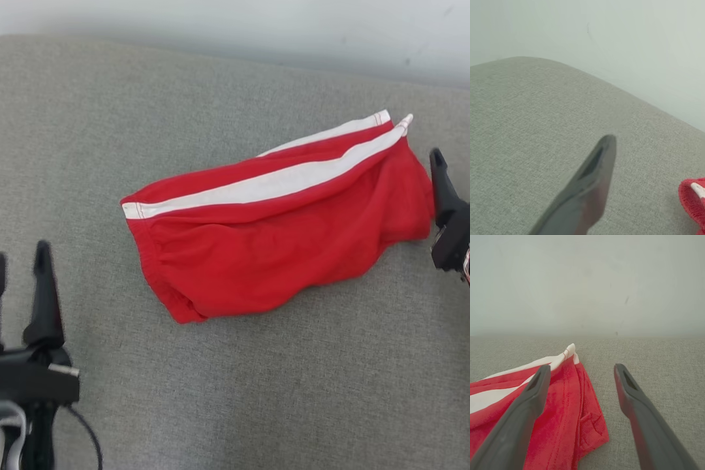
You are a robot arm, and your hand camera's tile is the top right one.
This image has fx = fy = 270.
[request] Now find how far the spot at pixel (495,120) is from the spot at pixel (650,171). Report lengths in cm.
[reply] ~16.7 centimeters.
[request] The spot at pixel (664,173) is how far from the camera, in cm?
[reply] ~27.9 centimeters.
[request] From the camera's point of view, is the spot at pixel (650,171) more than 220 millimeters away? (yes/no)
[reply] Yes.
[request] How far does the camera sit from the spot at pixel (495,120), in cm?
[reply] ~30.4 centimeters.
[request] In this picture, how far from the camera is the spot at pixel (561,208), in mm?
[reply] ~77 millimeters.
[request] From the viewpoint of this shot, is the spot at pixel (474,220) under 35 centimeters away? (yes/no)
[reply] Yes.
